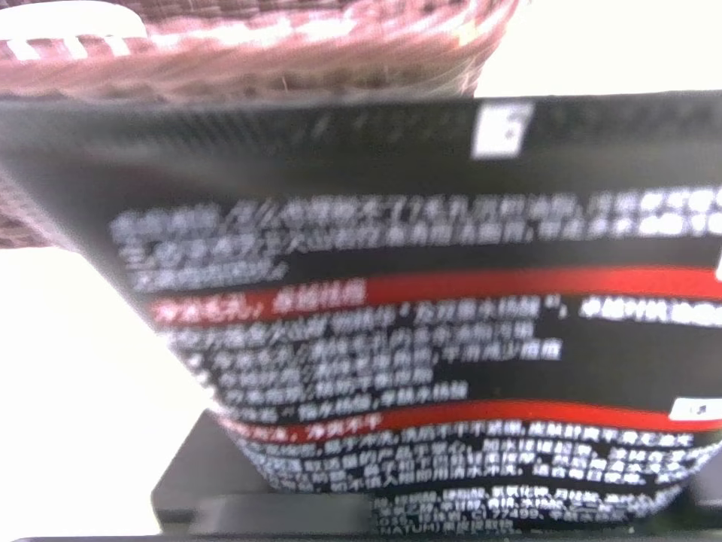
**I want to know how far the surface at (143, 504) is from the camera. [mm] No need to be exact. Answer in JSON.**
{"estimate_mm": 149}

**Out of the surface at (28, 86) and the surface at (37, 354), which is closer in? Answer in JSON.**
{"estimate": "surface at (28, 86)"}

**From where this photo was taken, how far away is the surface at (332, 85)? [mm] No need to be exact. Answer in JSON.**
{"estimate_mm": 117}

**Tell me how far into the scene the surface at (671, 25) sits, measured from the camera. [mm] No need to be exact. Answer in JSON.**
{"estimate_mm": 284}

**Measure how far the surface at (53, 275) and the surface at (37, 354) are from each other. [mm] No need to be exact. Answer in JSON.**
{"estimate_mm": 40}

